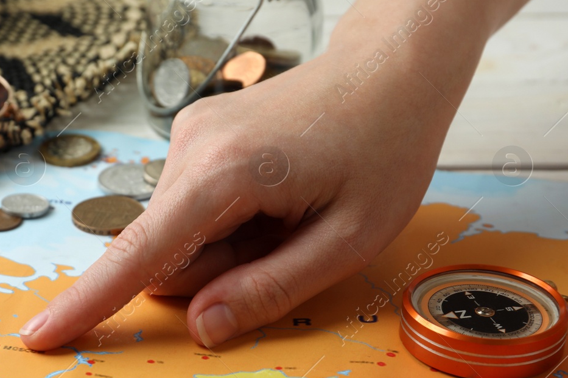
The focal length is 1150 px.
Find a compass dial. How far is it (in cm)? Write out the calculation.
Position in the image: (484, 321)
Edge pixels: (403, 313), (566, 331)
Apparent span = √((566 − 403)² + (331 − 313)²) = 164 px
True span ≈ 5.3 cm
Distance from the camera = focal length × true span / apparent span = 1150 × 5.3 / 164 = 37.2 cm
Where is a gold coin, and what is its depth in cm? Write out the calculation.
Position in the image: (106, 214)
Edge pixels: (73, 219), (143, 208)
Apparent span = √((143 − 73)² + (219 − 208)²) = 71 px
True span ≈ 2.7 cm
Distance from the camera = focal length × true span / apparent span = 1150 × 2.7 / 71 = 43.7 cm
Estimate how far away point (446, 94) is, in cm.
39.1
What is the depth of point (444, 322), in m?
0.37
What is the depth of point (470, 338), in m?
0.36
